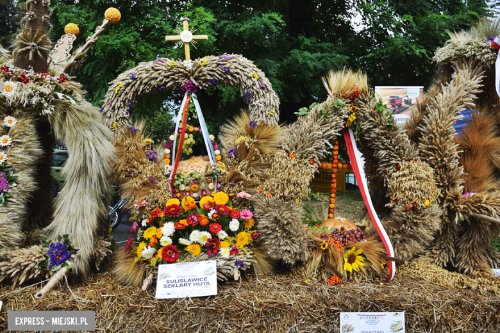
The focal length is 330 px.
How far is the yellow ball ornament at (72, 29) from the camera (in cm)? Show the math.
Opposite edges: (64, 29), (79, 29)
Real span ~ 9.3 cm
Apparent span = 79 - 64 = 15 px
Depth = focal length * real span / apparent span = 330 * 9.3 / 15 = 204.6 cm
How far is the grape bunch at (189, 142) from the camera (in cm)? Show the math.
Opposite edges: (190, 133), (186, 154)
Real span ~ 12.9 cm
Apparent span = sqrt((190 - 186)**2 + (154 - 133)**2) = 21 px
Depth = focal length * real span / apparent span = 330 * 12.9 / 21 = 202.7 cm
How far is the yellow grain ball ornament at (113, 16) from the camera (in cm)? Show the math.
Opposite edges: (104, 15), (121, 15)
Real span ~ 9.5 cm
Apparent span = 121 - 104 = 17 px
Depth = focal length * real span / apparent span = 330 * 9.5 / 17 = 184.4 cm
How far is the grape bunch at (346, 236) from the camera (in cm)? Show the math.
Opposite edges: (331, 235), (362, 230)
Real span ~ 17.4 cm
Apparent span = sqrt((362 - 331)**2 + (235 - 230)**2) = 31 px
Depth = focal length * real span / apparent span = 330 * 17.4 / 31 = 185.2 cm
